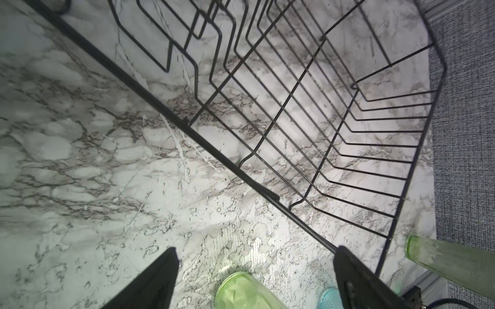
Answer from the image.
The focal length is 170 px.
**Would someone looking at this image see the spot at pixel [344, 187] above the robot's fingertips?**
yes

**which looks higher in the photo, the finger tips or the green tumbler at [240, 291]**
the finger tips

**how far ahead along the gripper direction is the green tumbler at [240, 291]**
0.06 m

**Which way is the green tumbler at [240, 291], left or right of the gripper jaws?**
left

